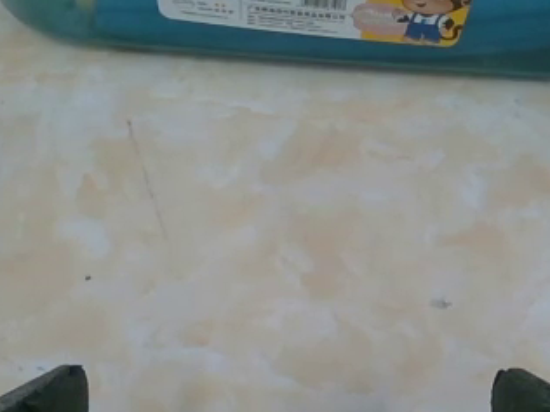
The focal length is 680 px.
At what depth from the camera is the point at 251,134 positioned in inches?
11.58

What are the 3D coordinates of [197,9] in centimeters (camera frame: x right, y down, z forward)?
(-3.1, -7.9, 29.2)

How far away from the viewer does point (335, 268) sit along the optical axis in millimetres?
250

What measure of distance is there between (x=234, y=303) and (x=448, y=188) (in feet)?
0.327

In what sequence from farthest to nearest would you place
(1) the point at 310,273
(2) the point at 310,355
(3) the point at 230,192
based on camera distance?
(3) the point at 230,192 → (1) the point at 310,273 → (2) the point at 310,355

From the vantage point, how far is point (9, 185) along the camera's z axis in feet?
0.909

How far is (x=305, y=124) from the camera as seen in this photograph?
11.72 inches

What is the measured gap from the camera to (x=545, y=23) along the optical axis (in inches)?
11.02

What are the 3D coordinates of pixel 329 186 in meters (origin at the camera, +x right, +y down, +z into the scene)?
(0.022, -0.007, 0.276)

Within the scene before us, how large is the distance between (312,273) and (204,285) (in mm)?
39

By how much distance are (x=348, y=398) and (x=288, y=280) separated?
1.98 inches

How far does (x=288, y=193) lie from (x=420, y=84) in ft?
0.287

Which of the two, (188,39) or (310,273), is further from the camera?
(188,39)

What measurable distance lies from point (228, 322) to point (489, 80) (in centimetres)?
16.9

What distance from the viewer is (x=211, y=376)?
0.733 ft

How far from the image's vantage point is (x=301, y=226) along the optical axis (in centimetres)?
26.3

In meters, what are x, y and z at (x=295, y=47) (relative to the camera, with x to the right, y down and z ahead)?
(0.009, -0.067, 0.304)

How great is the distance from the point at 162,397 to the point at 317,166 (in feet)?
0.376

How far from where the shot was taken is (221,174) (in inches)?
11.02

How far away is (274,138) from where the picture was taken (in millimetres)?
293

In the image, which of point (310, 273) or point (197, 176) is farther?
point (197, 176)

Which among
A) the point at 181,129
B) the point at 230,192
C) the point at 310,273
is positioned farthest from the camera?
the point at 181,129

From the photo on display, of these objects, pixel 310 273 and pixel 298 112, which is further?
pixel 298 112
